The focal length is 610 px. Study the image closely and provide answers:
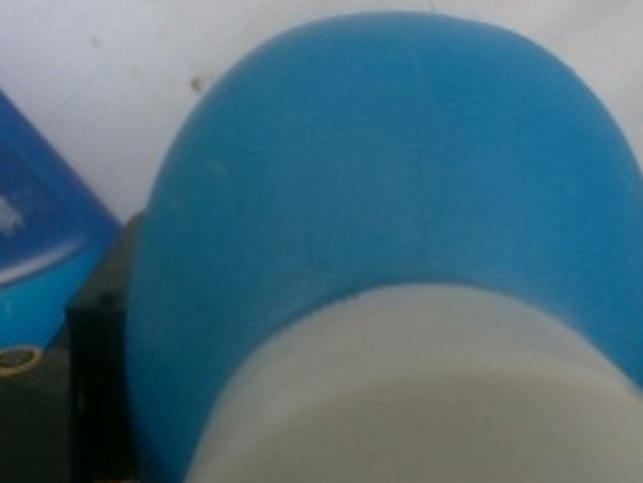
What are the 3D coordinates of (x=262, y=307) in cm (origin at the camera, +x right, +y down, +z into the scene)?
(-0.8, 0.8, 7.8)

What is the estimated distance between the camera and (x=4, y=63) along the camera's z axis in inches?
12.46

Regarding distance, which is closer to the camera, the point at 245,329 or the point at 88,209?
the point at 245,329

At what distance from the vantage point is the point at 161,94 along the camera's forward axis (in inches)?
12.82

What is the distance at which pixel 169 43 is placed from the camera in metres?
0.319

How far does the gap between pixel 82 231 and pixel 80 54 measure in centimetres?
9.9

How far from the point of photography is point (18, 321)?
0.672 ft

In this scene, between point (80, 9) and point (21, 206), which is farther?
point (80, 9)

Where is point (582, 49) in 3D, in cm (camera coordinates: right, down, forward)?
(14.1, -10.5, 33.3)

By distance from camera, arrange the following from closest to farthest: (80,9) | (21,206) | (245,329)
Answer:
1. (245,329)
2. (21,206)
3. (80,9)

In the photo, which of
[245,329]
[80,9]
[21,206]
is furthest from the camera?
[80,9]

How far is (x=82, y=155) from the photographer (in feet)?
1.088

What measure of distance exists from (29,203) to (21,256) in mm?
42

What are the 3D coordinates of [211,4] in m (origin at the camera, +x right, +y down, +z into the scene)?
(-0.058, -0.126, 0.315)

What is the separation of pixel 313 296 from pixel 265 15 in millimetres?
275

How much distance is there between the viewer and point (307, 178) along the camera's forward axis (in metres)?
0.081

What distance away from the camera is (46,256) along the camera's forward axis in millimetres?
249

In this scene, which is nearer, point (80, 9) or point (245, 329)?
point (245, 329)

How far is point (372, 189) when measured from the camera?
0.262ft

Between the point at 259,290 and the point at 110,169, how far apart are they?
0.282 metres

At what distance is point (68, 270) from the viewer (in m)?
0.257
